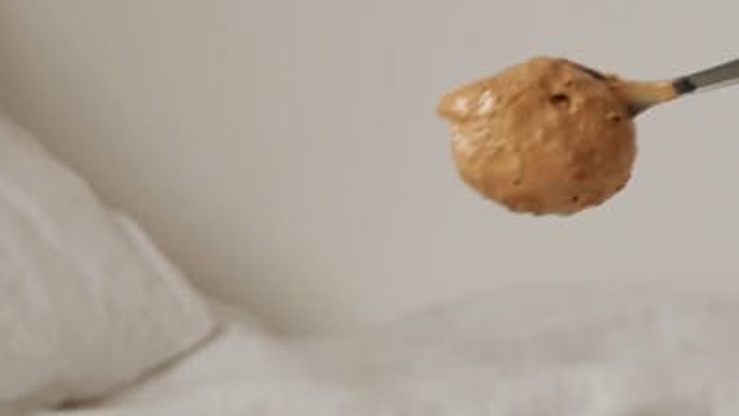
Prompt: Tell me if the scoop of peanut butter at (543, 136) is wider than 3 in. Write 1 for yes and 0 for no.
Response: 0

